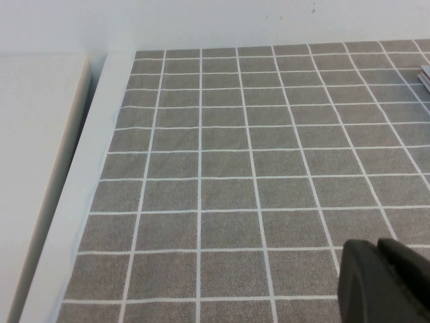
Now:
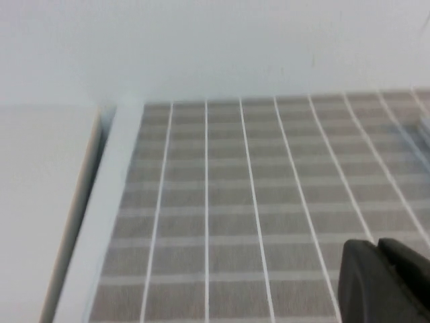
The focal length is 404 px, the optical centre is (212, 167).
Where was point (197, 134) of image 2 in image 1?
[191, 81]
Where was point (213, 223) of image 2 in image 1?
[206, 162]
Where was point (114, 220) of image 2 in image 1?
[105, 159]
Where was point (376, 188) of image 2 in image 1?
[374, 131]
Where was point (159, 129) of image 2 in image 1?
[152, 75]
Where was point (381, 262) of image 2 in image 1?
on the gripper
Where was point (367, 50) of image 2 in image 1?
out of view
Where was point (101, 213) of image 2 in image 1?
[92, 153]
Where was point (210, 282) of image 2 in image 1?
[202, 214]
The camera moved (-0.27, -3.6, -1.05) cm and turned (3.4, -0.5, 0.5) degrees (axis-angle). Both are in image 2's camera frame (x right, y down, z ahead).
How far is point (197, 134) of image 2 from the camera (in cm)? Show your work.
In image 1: (191, 81)
Lens distortion: small
With the camera's turn undone = (191, 81) rotated by (-3.4, 0.5, -0.5) degrees = (194, 106)
Disparity in y = 106 − 134 = -28 px
Pixels from centre = 106 − 167 = -61 px
Depth = (focal length × move down − pixels from centre × move ahead) ÷ disparity = (404 × (-3.6) − (-61) × (-1.05)) ÷ (-28) = (-1454.4 − 64.05) ÷ (-28) = -1518.45 ÷ (-28) = 54.2 cm
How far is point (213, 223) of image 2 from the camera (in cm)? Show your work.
In image 1: (206, 162)
Lens distortion: small
With the camera's turn undone = (206, 162) rotated by (-3.4, 0.5, -0.5) degrees = (210, 186)
Disparity in y = 186 − 223 = -37 px
Pixels from centre = 186 − 167 = 19 px
Depth = (focal length × move down − pixels from centre × move ahead) ÷ disparity = (404 × (-3.6) − 19 × (-1.05)) ÷ (-37) = (-1454.4 − (-19.95)) ÷ (-37) = -1434.45 ÷ (-37) = 38.8 cm
